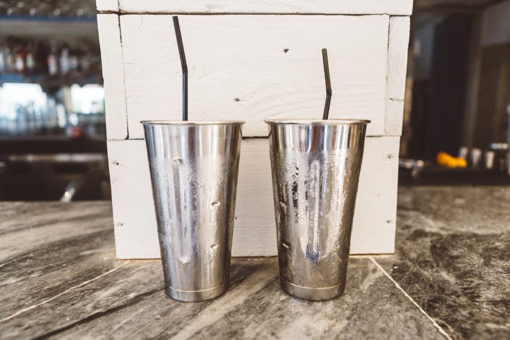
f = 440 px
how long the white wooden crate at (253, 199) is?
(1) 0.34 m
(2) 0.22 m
1
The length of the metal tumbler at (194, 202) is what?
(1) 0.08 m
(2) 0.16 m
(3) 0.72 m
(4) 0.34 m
2
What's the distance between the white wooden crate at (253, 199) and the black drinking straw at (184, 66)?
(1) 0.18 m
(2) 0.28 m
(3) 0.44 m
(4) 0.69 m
1
